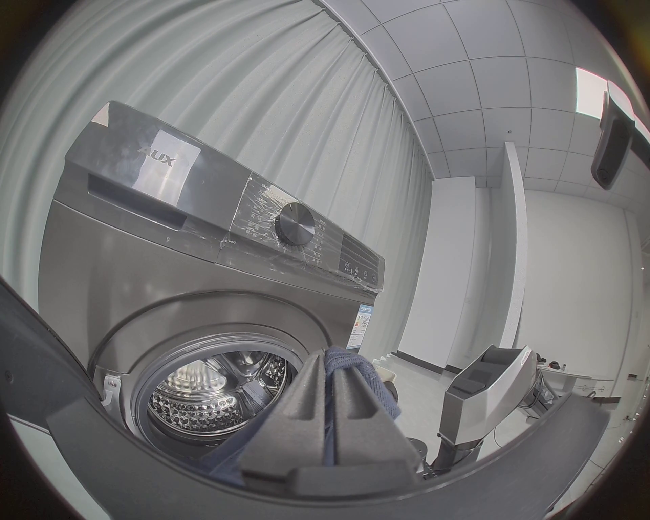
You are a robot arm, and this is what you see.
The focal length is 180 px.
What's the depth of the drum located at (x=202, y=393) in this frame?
About 0.38m
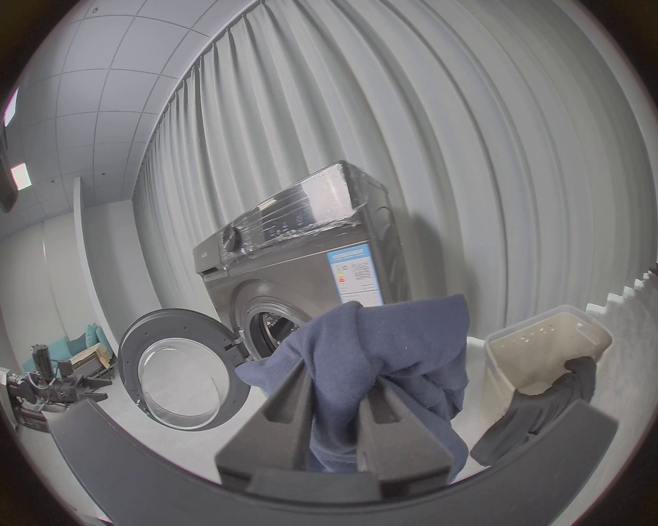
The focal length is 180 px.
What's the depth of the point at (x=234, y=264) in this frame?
About 0.41m
